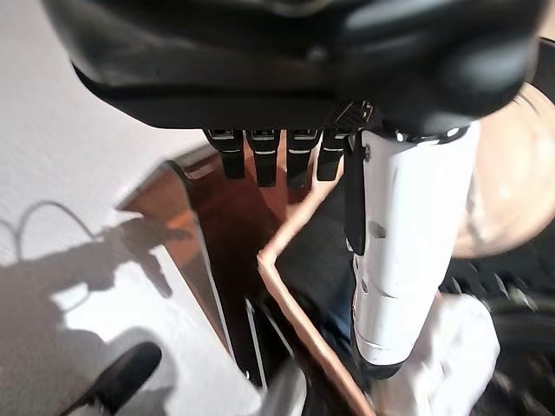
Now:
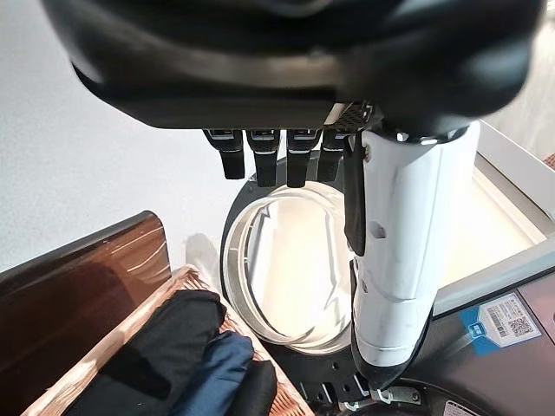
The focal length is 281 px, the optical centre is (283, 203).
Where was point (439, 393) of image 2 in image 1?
out of view
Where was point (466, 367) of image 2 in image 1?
out of view
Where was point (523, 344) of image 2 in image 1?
out of view
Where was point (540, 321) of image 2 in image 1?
out of view
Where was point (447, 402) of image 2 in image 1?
out of view
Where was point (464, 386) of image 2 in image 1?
out of view
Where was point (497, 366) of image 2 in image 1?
out of view
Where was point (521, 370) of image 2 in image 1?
out of view
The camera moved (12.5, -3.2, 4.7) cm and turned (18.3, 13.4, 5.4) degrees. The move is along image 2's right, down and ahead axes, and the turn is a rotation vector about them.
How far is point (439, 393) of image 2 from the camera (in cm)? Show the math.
Same point in image 1: out of view, so can't triangulate
Depth ~ 33.7 cm
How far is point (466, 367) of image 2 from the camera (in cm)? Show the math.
Same point in image 1: out of view, so can't triangulate
Depth ~ 32.7 cm
